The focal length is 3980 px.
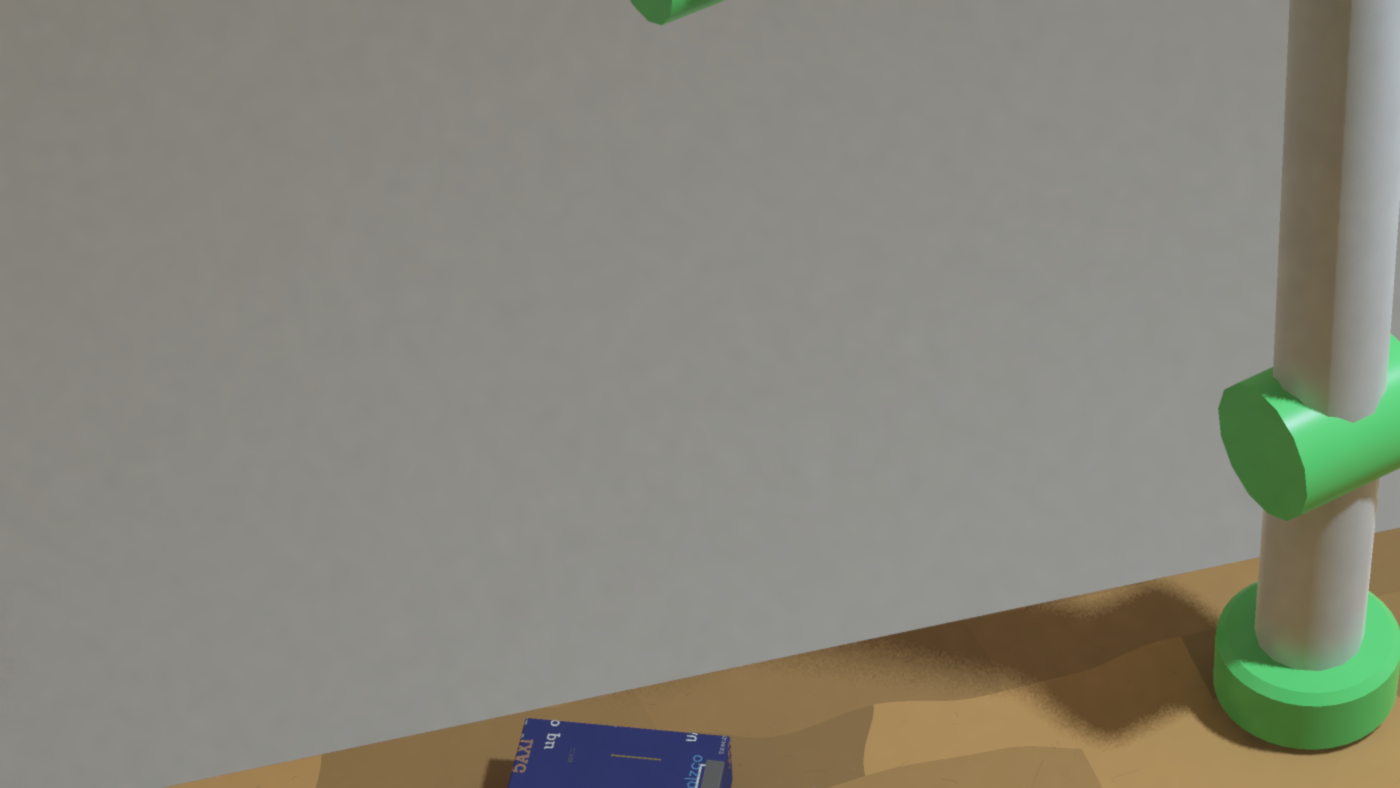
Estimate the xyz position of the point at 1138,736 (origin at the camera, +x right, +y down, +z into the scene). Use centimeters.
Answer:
(18.7, 14.6, 169.7)

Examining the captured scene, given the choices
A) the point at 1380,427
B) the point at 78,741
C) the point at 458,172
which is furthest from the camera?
the point at 458,172

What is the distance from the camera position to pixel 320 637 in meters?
2.901

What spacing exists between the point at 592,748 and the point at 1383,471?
348 millimetres

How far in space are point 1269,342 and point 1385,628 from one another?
1.412 metres

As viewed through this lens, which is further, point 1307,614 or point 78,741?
point 78,741

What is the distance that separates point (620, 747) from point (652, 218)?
5.203 feet

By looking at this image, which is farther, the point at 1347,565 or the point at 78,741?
the point at 78,741

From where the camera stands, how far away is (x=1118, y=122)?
129.47 inches

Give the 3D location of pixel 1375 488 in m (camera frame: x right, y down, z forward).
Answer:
(0.275, 0.038, 1.616)

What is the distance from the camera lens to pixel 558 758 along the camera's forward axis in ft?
5.462

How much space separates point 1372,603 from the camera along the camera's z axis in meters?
1.700

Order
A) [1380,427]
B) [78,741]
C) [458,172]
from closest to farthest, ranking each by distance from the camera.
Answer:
[1380,427]
[78,741]
[458,172]

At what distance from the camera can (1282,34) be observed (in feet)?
11.035

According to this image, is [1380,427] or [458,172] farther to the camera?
[458,172]

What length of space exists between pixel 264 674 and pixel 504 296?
0.433m

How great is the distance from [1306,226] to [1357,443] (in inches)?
4.23

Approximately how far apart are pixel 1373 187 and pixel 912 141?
70.50 inches

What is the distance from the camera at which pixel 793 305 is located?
10.308 ft

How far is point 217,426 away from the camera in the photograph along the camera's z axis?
3070 millimetres

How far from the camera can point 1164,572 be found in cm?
291.0

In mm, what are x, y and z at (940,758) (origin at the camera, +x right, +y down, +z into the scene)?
(102, 155, 1693)

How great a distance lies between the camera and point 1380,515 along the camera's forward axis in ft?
9.655
